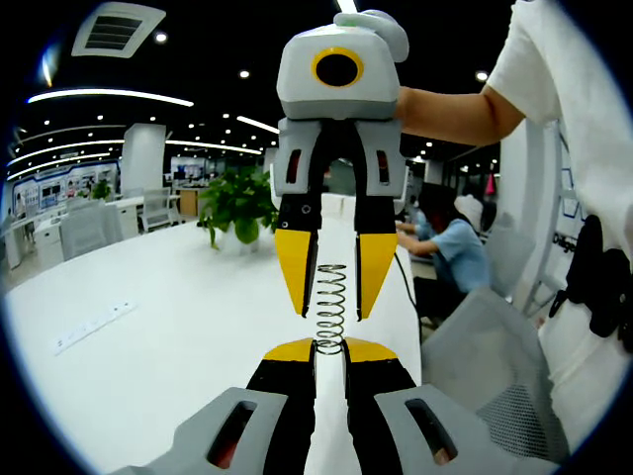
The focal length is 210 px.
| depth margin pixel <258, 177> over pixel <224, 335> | 30.3 cm. |
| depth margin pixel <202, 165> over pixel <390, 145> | 551.6 cm. |
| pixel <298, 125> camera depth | 12.7 cm. |
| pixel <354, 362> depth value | 7.8 cm. |
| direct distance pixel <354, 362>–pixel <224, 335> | 33.2 cm. |
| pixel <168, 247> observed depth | 66.3 cm. |
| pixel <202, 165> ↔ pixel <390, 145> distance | 721.0 cm. |
